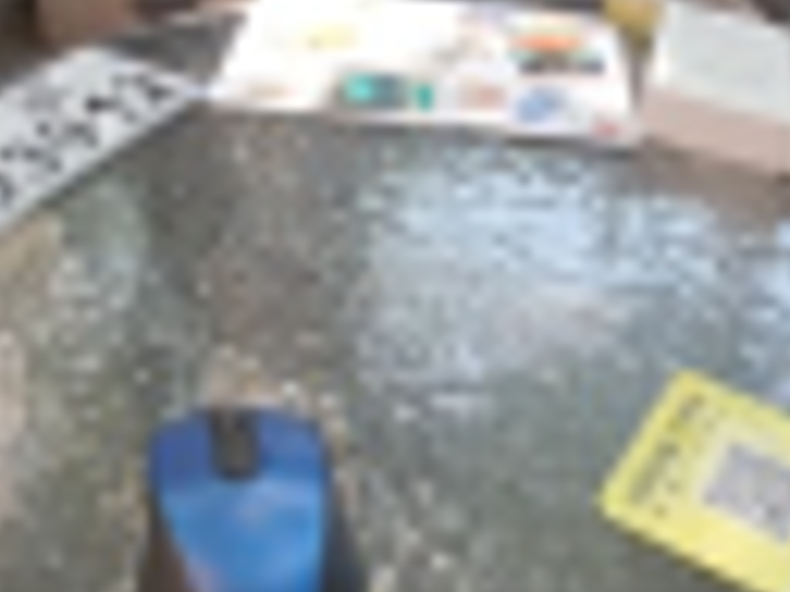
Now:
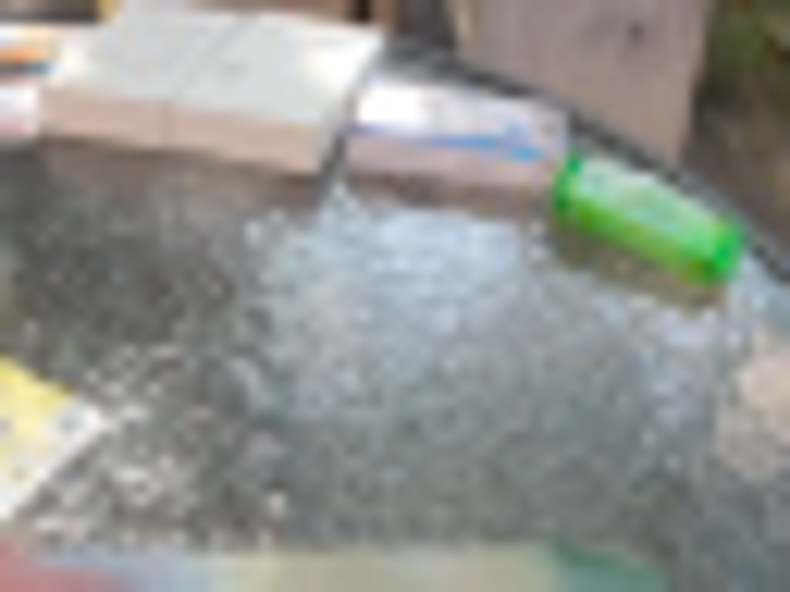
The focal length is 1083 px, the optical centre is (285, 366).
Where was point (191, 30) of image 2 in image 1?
[759, 44]
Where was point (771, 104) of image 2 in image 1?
out of view
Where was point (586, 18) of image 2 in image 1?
out of view
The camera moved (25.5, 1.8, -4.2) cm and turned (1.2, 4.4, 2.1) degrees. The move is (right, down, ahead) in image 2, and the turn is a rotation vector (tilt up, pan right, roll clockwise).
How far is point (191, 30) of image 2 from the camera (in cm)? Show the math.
Match in image 1: (759, 44)
Lens distortion: too large to triangulate
Estimated depth ≈ 58.1 cm
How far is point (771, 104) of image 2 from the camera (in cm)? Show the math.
Match in image 1: out of view, so can't triangulate
Estimated depth ≈ 222.9 cm
